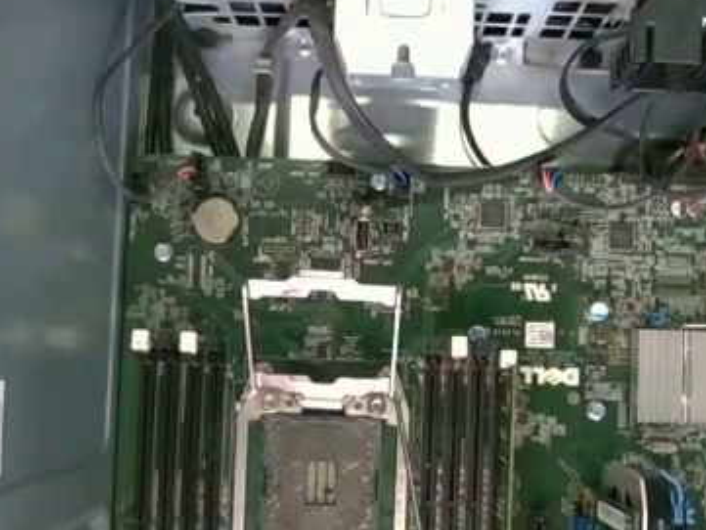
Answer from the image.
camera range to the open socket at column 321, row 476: 13 inches
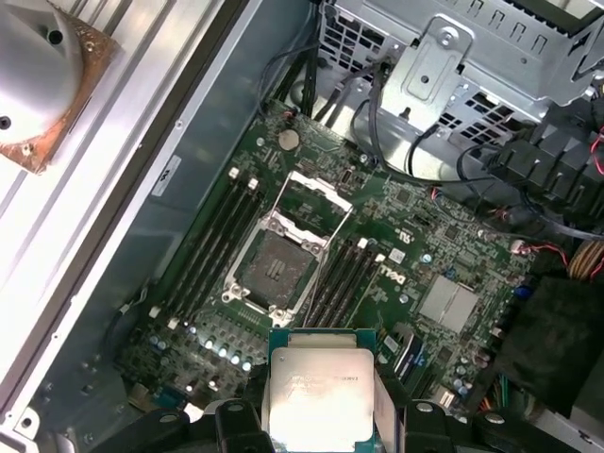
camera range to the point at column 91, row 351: 11 inches
